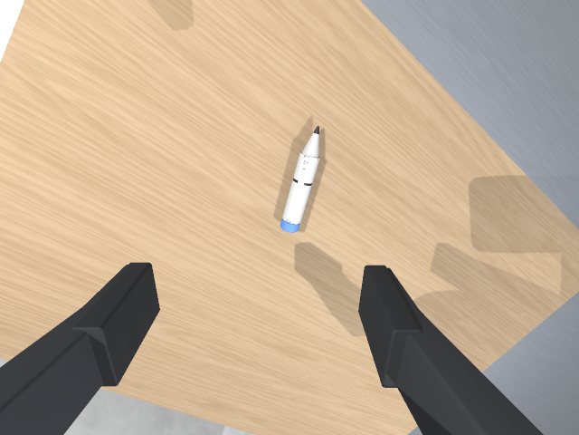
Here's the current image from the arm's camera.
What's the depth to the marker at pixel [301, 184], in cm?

23.1

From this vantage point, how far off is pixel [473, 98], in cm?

23.8

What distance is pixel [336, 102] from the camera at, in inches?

8.9

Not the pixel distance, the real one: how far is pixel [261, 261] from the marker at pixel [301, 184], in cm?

8.4

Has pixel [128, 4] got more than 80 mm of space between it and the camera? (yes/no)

Yes

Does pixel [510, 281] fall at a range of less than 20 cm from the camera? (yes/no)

No

